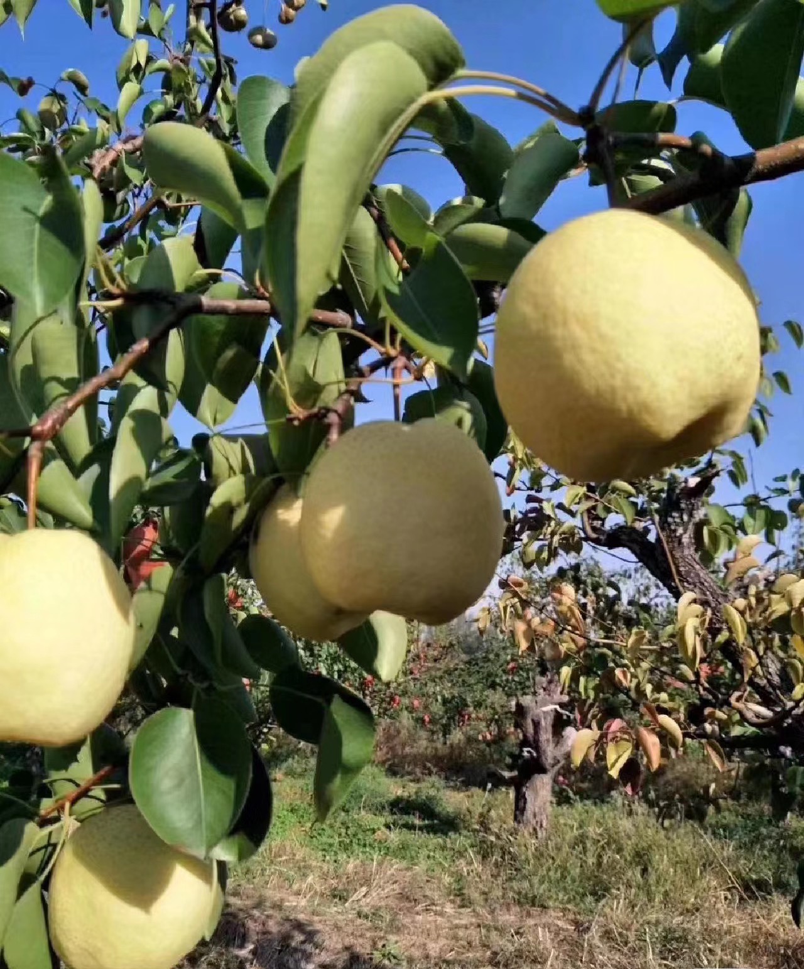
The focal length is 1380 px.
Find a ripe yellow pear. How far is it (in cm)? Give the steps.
Location: (626, 347)
Edges: (527, 446), (723, 248)
Size in pixels = √((723 - 527)² + (446 - 248)²) = 279 px
True size ≈ 9.0 cm
Depth = focal length · true size / size in pixels = 1380 · 9.0 / 279 = 44.5 cm
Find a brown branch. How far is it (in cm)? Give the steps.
Location: (385, 233)
Edges: (367, 196), (407, 271)
Size in pixels = √((407 - 367)² + (271 - 196)²) = 85 px
True size ≈ 3.6 cm
Depth = focal length · true size / size in pixels = 1380 · 3.6 / 85 = 58.4 cm
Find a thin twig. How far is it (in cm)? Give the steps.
Location: (76, 794)
Edges: (37, 822), (114, 767)
Size in pixels = √((114 - 37)² + (822 - 767)²) = 95 px
True size ≈ 4.6 cm
Depth = focal length · true size / size in pixels = 1380 · 4.6 / 95 = 66.8 cm
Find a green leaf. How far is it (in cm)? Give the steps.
Location: (345, 162)
Edges: (287, 323), (385, 41)
Size in pixels = √((385 - 287)² + (323 - 41)²) = 299 px
True size ≈ 9.2 cm
Depth = focal length · true size / size in pixels = 1380 · 9.2 / 299 = 42.5 cm
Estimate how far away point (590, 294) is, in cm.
44.4
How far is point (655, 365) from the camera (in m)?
0.441
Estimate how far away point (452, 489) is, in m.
0.529
